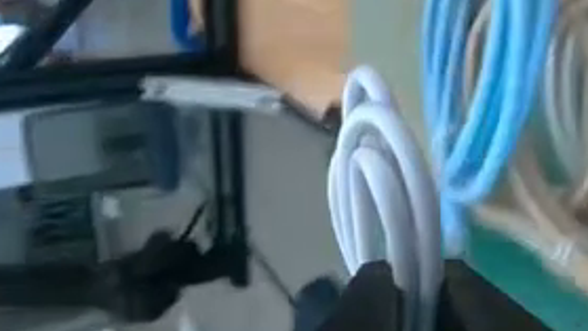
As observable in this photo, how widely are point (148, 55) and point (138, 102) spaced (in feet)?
0.163

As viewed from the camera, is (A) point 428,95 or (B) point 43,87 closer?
(A) point 428,95

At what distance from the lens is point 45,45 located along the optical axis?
0.666m

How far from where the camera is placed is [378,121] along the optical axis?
0.100 metres

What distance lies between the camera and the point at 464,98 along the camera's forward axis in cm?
35.7

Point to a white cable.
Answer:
[382,211]

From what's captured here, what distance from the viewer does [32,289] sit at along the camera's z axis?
2.410ft

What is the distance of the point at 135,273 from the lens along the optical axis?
2.560ft

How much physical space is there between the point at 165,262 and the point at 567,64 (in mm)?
587

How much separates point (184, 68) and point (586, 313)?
21.36 inches

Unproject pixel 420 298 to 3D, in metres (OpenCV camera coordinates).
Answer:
(0.017, 0.018, 0.093)

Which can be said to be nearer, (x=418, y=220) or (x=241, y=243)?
(x=418, y=220)

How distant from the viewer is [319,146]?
61.3cm

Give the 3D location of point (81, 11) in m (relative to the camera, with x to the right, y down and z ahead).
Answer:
(-0.202, -0.147, 0.665)

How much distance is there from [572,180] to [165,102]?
49.7 cm

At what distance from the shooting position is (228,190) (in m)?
0.826

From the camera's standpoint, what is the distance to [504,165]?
271mm

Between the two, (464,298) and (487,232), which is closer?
(464,298)
